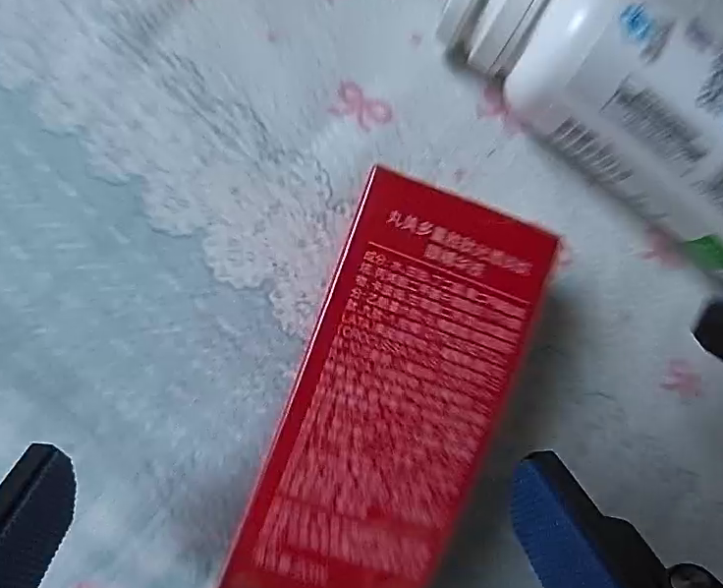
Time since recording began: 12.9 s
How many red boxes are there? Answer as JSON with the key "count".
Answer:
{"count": 1}
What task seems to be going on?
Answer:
The gripper seems to be reaching to pick up a box lying on patterned fabric.
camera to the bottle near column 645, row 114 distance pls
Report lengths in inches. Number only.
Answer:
4.8
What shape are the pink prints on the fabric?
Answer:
Ribbon bows
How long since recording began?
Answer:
It has been 12.9 s since recording began.
